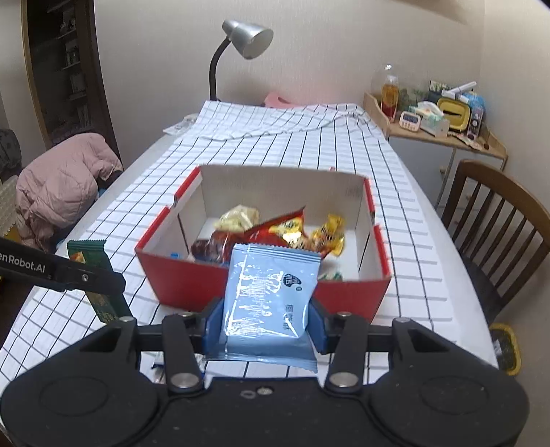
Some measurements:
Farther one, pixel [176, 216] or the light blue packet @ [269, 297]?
pixel [176, 216]
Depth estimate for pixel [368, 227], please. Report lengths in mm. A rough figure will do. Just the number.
350
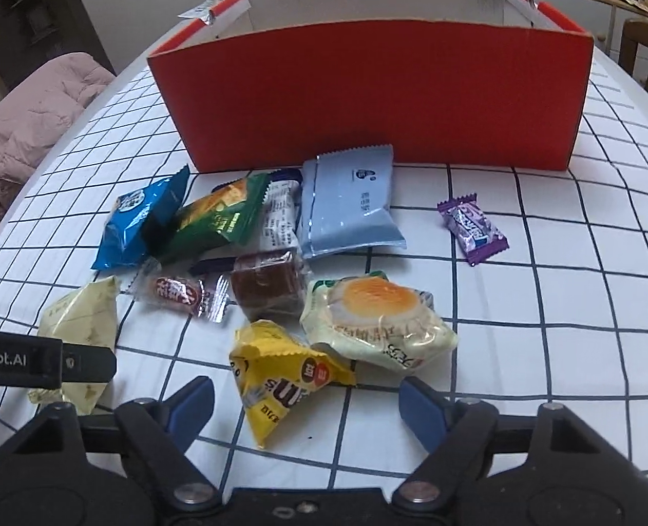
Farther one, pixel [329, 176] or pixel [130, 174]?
pixel [130, 174]
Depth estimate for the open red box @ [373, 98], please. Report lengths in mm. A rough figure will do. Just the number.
217
